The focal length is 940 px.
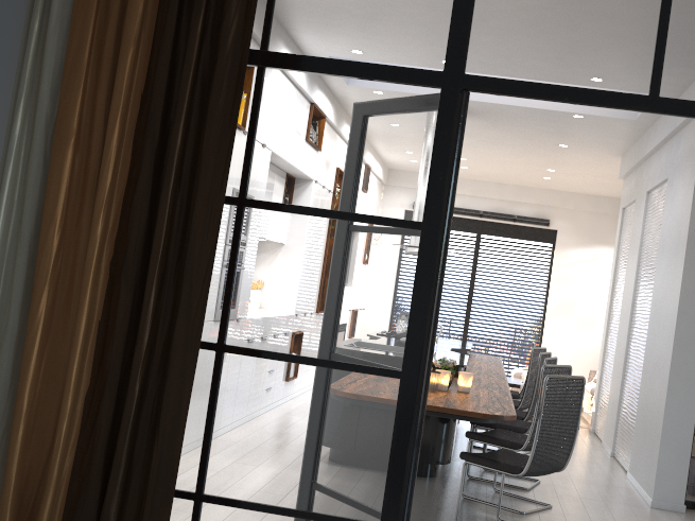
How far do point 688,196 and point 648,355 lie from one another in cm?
153

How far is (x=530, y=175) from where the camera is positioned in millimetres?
14166

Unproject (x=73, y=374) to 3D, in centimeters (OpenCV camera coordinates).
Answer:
(-86, 36, 299)

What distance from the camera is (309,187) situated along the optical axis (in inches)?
129

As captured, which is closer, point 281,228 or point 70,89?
point 70,89

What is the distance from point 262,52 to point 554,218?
41.7 ft

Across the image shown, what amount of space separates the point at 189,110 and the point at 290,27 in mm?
549

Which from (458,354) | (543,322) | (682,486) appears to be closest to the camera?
(682,486)

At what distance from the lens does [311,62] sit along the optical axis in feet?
10.8

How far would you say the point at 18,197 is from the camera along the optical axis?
314 cm

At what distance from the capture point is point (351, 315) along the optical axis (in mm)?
3242

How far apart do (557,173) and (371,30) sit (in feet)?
35.0

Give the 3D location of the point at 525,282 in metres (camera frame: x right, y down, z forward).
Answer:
(3.03, 0.38, 15.86)

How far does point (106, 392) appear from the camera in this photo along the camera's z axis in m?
3.01

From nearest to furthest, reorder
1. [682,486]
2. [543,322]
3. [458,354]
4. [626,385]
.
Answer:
1. [682,486]
2. [458,354]
3. [626,385]
4. [543,322]

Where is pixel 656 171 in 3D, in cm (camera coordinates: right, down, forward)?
(300, -87, 899)

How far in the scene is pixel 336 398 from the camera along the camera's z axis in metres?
3.24

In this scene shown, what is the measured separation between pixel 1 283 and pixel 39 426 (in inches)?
18.9

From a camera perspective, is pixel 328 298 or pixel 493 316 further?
pixel 493 316

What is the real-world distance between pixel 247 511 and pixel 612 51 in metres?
2.01

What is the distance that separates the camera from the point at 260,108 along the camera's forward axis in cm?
332

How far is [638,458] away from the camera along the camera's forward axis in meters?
7.87

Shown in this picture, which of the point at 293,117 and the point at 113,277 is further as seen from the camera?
the point at 293,117
